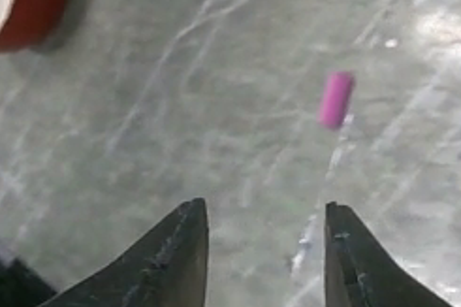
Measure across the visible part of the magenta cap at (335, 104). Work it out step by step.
Actual size ≈ 3.3 cm
Edges: (329, 129), (343, 72)
Size in the image = sqrt((343 - 329)^2 + (129 - 72)^2) = 59 px
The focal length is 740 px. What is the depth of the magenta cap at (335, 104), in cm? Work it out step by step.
Distance = focal length * actual size / size in the image = 740 * 3.3 / 59 = 41.4 cm
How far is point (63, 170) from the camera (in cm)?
58.6
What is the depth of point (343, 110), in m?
0.425
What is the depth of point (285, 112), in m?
0.453
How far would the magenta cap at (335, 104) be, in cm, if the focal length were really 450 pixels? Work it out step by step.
Distance = focal length * actual size / size in the image = 450 * 3.3 / 59 = 25.2 cm
